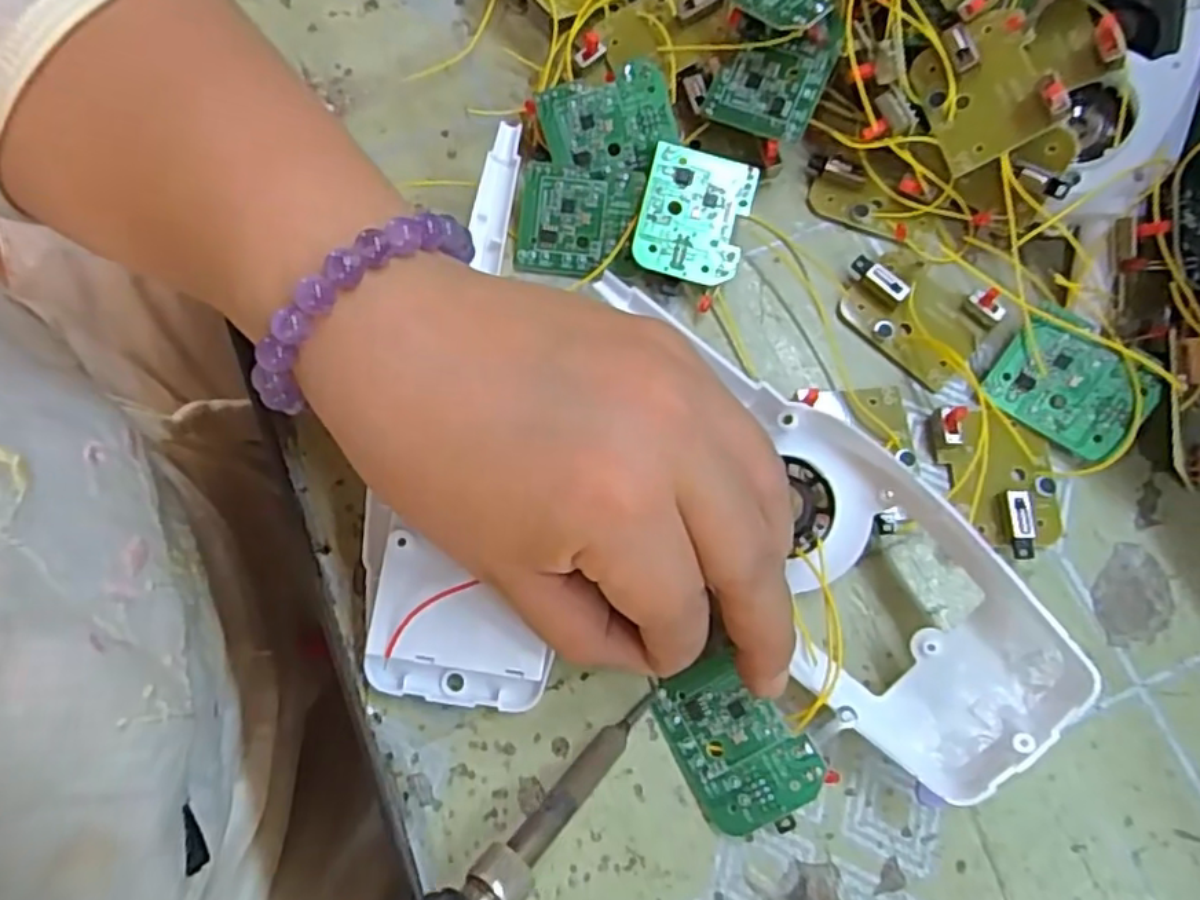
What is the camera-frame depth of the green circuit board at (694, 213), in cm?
24.9
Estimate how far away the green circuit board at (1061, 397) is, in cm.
23.4
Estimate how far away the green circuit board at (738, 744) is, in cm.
20.7
